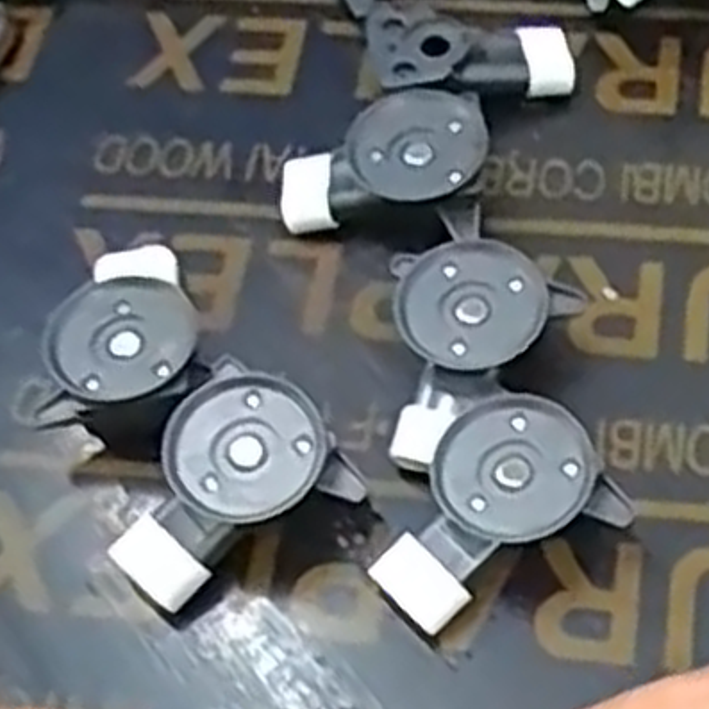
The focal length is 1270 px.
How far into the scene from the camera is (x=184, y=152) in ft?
1.480

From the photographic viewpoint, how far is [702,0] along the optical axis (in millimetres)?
465

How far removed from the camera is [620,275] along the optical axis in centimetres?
39.8

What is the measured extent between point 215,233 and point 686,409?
0.164 metres

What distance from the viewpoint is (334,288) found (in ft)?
1.351

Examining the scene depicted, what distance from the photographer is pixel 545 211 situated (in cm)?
41.8

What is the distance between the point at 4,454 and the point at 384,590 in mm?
122

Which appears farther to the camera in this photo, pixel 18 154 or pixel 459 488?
pixel 18 154

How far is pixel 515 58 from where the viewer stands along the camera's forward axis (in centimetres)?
43.4

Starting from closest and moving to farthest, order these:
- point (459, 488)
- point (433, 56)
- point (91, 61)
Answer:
point (459, 488) → point (433, 56) → point (91, 61)

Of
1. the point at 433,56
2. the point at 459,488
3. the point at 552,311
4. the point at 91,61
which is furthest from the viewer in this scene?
the point at 91,61

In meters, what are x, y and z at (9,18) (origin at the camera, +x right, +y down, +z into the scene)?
(-0.121, -0.118, 0.488)

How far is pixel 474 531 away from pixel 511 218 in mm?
122

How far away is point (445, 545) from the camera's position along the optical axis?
34.3 cm

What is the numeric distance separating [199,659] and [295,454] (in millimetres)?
62

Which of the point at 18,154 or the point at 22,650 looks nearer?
the point at 22,650

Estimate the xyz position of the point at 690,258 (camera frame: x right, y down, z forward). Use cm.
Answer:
(10.6, -3.1, 40.1)

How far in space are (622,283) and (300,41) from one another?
0.156 m

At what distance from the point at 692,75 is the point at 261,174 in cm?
15.1

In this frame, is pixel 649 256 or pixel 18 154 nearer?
pixel 649 256

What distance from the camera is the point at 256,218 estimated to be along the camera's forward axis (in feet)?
1.411

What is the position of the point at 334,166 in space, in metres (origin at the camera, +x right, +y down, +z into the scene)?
(-0.006, -0.059, 0.418)

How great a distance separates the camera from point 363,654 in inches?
13.46
